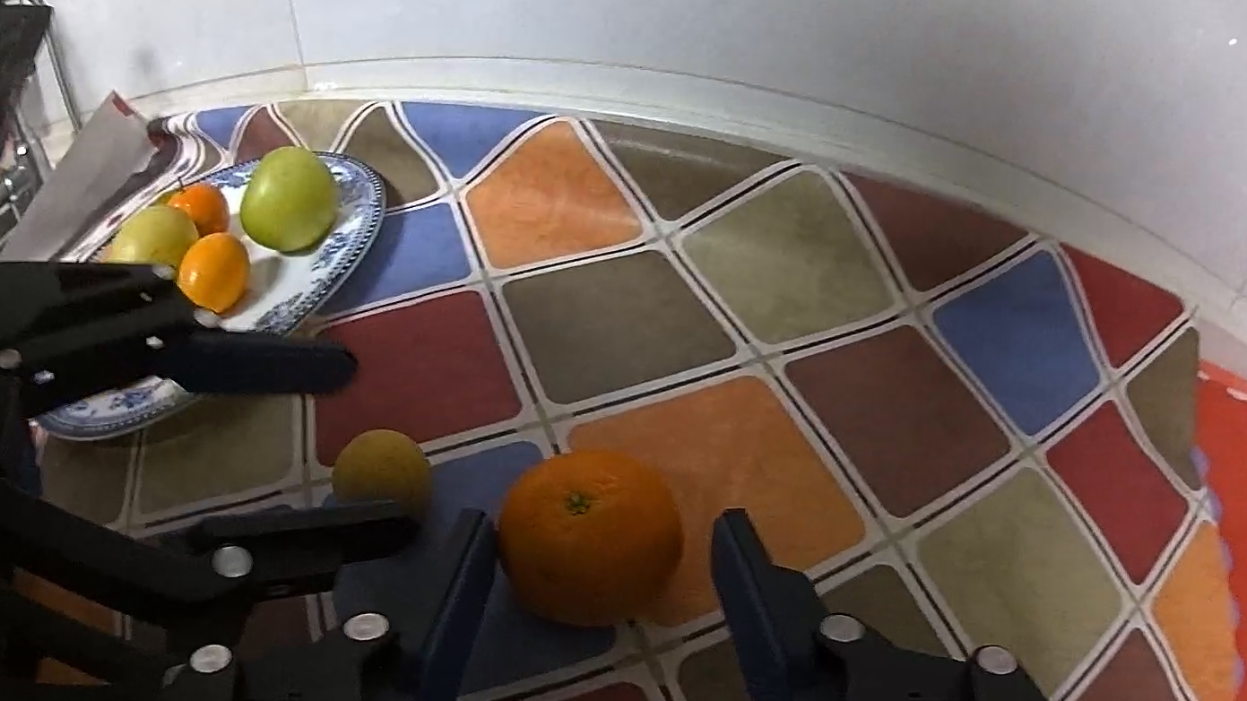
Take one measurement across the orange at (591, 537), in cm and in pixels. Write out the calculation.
Real size ≈ 3.9 cm
Endpoints: (591, 450), (591, 627)
Size in the image = 627 − 450 = 177 px
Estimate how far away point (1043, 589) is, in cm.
12.0
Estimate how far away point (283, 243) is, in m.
0.213
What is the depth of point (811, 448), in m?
0.160
